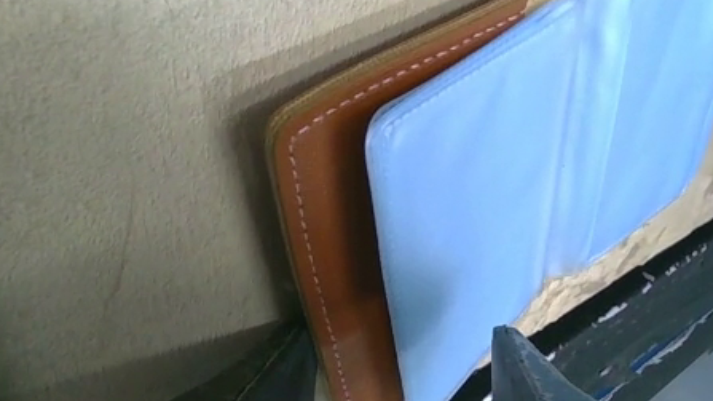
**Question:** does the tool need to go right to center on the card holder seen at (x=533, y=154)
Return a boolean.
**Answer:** True

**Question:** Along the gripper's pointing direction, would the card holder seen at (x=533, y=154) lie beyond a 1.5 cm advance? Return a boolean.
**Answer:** True

